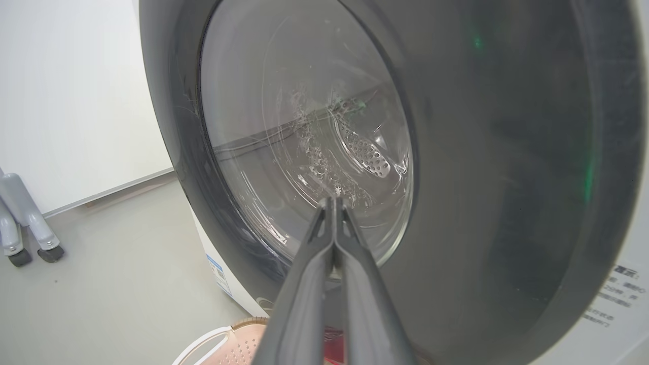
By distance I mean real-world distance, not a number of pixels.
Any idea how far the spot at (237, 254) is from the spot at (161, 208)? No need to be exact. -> 85cm
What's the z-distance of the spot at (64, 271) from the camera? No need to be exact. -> 69cm
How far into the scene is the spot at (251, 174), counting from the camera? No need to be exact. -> 34cm
